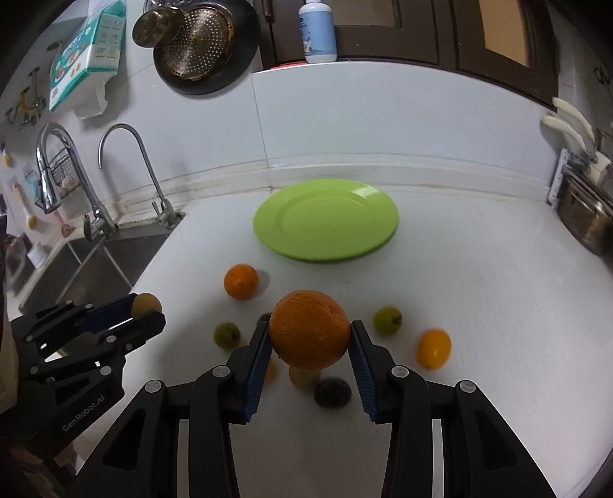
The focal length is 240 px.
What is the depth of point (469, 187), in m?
0.399
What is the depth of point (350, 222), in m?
0.341
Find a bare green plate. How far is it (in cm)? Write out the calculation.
Pixel: (326, 219)
Edges: (253, 222), (398, 218)
Apparent size = √((398 − 253)² + (222 − 218)²) = 145 px
Actual size ≈ 21.4 cm
Depth = focal length × actual size ÷ apparent size = 240 × 21.4 ÷ 145 = 35.4 cm
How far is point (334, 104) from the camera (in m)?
0.346
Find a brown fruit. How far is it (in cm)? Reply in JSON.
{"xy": [146, 303], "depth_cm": 13.5}
